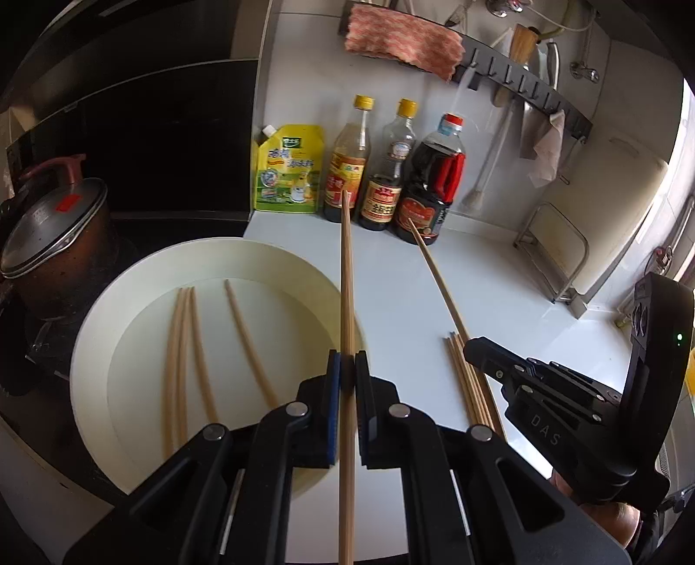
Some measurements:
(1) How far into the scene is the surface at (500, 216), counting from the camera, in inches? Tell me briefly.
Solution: Seen from the camera, the surface at (500, 216) lies at a depth of 22.8 inches.
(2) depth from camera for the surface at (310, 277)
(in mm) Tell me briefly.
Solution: The distance from the camera to the surface at (310, 277) is 292 millimetres.
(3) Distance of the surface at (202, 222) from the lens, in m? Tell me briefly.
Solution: Measured from the camera, the surface at (202, 222) is 0.441 metres away.
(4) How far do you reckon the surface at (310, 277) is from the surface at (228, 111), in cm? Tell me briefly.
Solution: The distance of the surface at (310, 277) from the surface at (228, 111) is about 31.2 centimetres.
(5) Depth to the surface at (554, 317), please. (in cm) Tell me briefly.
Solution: The surface at (554, 317) is at a depth of 44.9 centimetres.
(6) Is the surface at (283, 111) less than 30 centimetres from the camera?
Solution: no
